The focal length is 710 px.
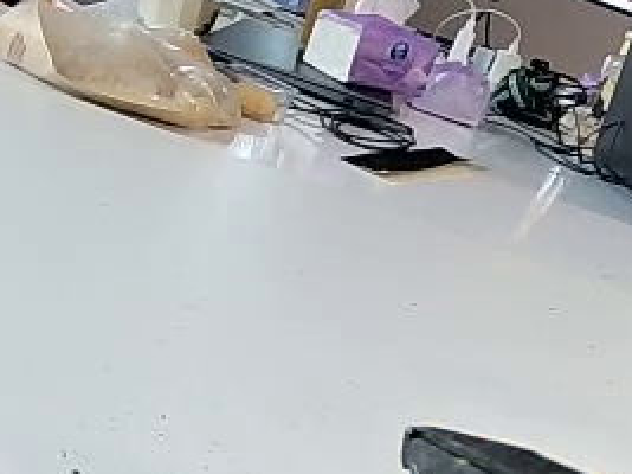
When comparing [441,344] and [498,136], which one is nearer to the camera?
[441,344]

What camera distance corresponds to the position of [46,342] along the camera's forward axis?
0.258 m

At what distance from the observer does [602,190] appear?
94.2cm

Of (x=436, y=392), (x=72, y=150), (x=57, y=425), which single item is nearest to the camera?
(x=57, y=425)

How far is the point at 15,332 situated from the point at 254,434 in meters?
0.099

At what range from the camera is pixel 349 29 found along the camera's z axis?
0.884 meters

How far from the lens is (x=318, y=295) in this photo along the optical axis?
387mm

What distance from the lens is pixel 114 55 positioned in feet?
1.881

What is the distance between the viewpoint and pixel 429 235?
1.816 feet

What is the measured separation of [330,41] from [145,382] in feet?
2.322

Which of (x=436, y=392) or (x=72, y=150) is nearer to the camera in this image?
(x=436, y=392)

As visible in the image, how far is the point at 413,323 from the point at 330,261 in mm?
67

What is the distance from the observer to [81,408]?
0.753 feet

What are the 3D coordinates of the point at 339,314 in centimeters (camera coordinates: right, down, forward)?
(1.2, 3.9, 37.5)

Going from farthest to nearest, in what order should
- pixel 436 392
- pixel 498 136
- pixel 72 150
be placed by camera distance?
pixel 498 136 → pixel 72 150 → pixel 436 392

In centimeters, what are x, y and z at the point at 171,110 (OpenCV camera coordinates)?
(-10.9, -9.4, 56.6)

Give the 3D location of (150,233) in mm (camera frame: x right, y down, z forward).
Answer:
(-87, -3, 382)

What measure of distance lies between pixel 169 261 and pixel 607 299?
1.114 ft

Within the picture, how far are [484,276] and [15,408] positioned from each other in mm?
362

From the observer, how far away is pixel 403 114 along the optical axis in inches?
37.49

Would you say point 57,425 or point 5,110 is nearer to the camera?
point 57,425

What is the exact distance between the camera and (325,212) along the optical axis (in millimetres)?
522

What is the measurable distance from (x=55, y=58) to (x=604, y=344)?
418mm
